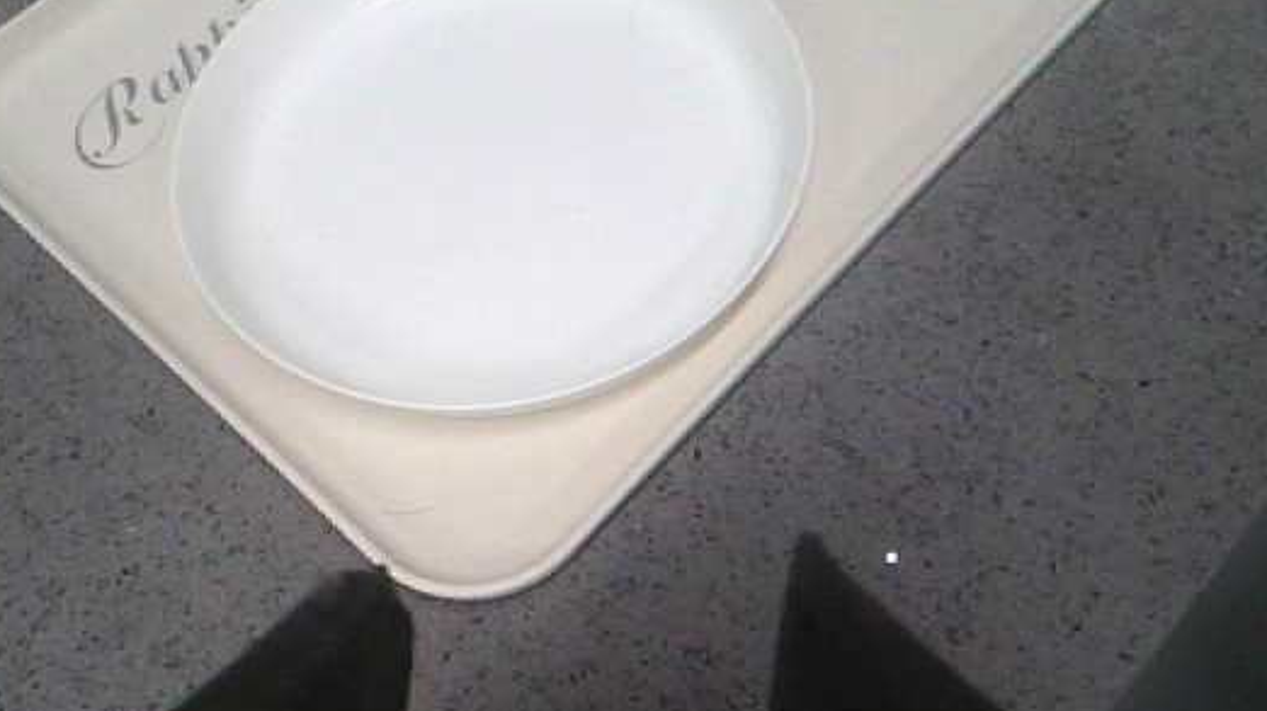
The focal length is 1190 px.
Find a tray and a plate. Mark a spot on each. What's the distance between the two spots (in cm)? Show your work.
Tray: pixel (59, 110), depth ~ 38.6 cm
Plate: pixel (496, 156), depth ~ 35.8 cm
Difference in the image plane ~ 14.4 cm
Depth difference = 38.6 - 35.8 = 2.8 cm
Straight-line distance = sqrt(difference in the image plane**2 + depth difference**2) = sqrt(14.4**2 + 2.8**2) = 14.7 cm
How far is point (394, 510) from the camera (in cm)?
30.7
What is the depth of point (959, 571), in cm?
28.7
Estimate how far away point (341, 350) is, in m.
0.327
